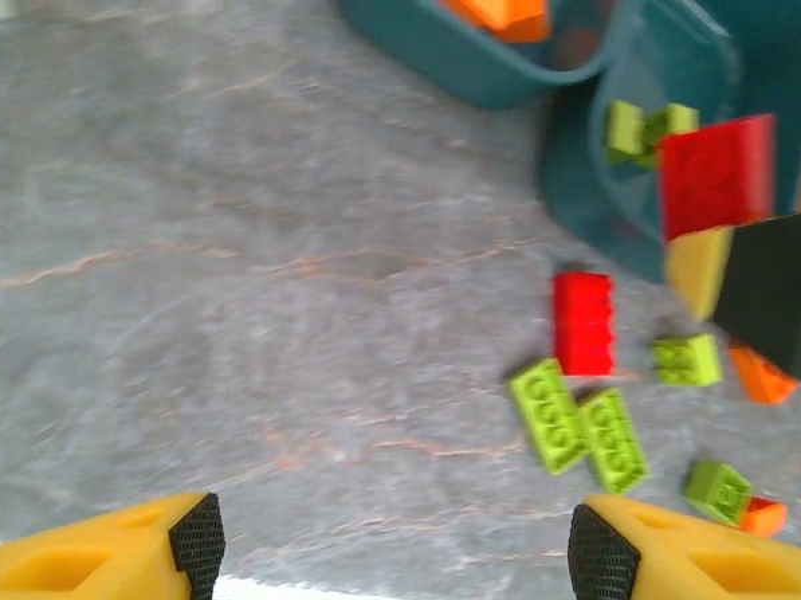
Where would you grab the shorter green lego at pixel (608, 428), its right or left side, to pull it in toward the middle of the image? left
Flicking between left and right images of a stereo camera here, which would appear to jump less: the red lego at pixel (715, 173) or the lime green lego at pixel (546, 403)? the lime green lego
If the lime green lego at pixel (546, 403) were shoved to the left across the picture, would it head toward the edge or the middle? the middle
If a line-scan sensor read this frame column by column starting from the right edge, which would it capture first, the lime green lego at pixel (546, 403) or the red lego at pixel (715, 173)? the red lego
